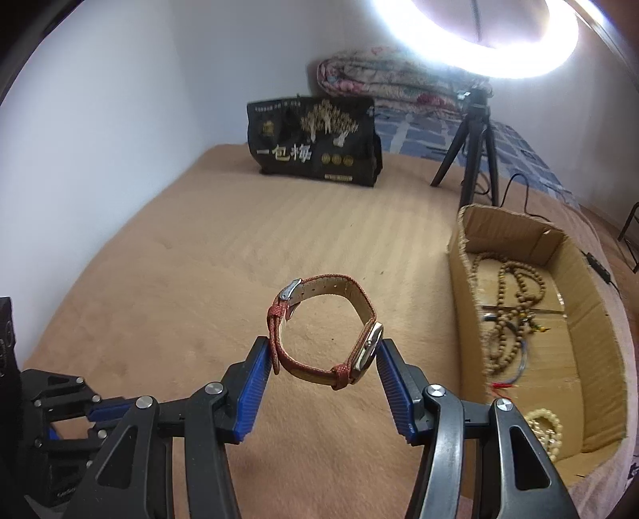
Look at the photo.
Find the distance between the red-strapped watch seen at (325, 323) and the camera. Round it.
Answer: Around 22 cm.
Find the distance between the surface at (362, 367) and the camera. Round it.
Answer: Around 10 cm.
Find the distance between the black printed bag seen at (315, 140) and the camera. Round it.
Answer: Around 35 cm.
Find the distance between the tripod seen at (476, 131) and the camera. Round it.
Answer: Around 22 cm.
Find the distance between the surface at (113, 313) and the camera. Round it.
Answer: Around 24 cm.
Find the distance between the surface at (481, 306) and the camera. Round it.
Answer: Around 20 cm.
